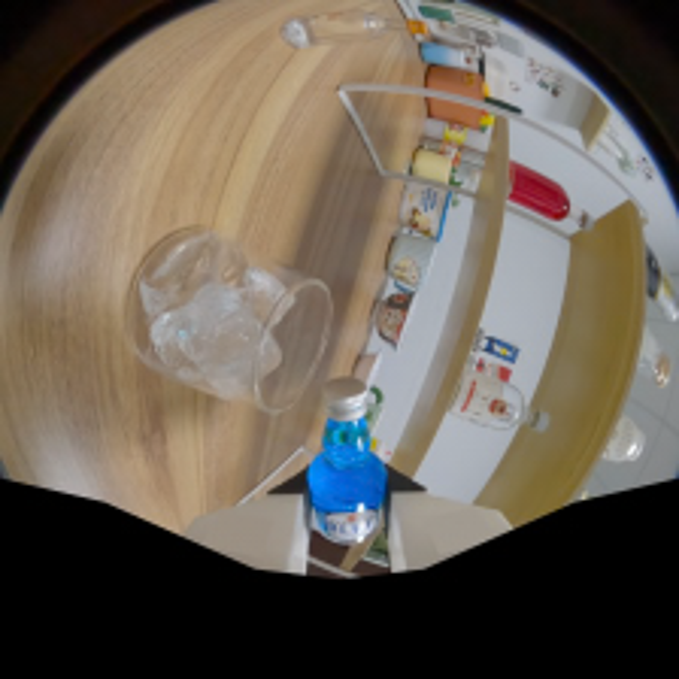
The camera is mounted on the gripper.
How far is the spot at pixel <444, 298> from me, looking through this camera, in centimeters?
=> The depth is 185.3 cm.
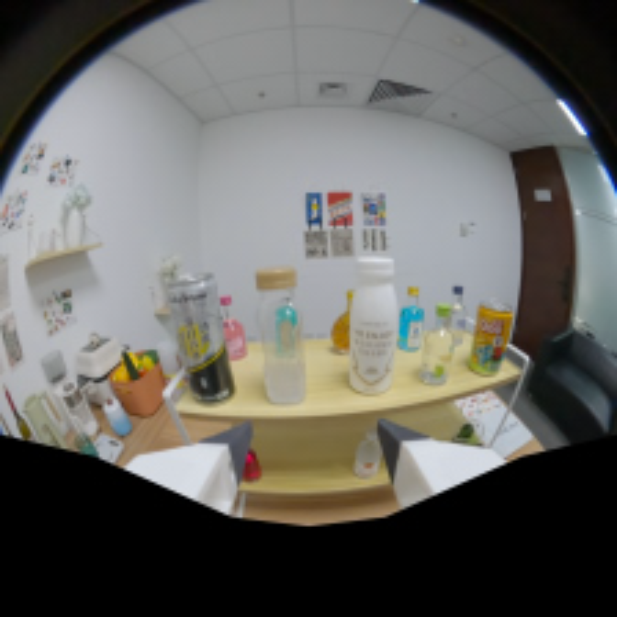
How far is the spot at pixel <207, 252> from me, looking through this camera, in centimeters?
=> The depth is 197.9 cm.
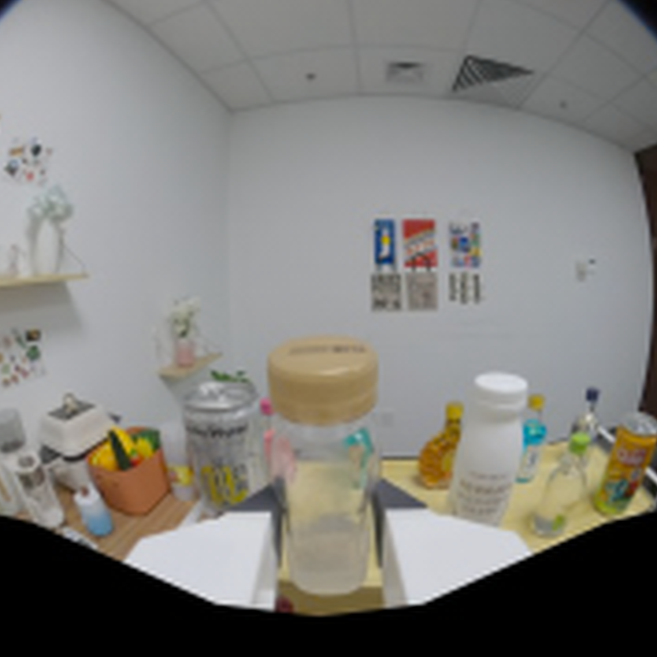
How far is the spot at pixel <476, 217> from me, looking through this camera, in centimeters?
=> The depth is 182.9 cm.
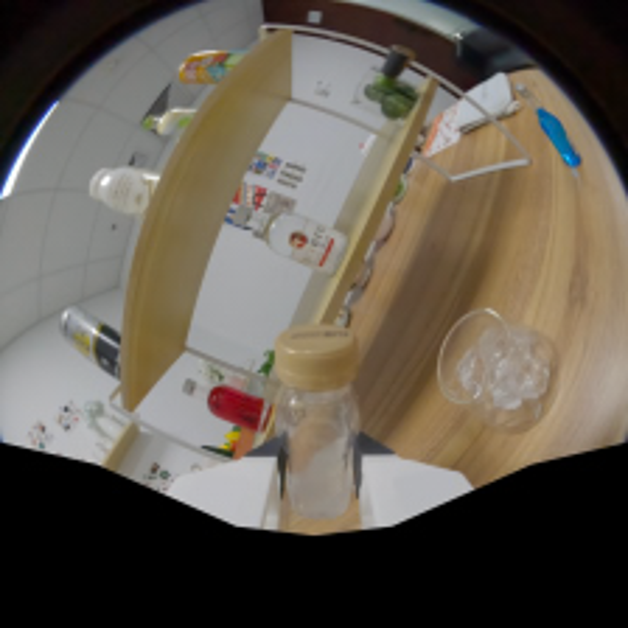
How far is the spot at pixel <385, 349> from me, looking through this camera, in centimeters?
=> The depth is 39.7 cm.
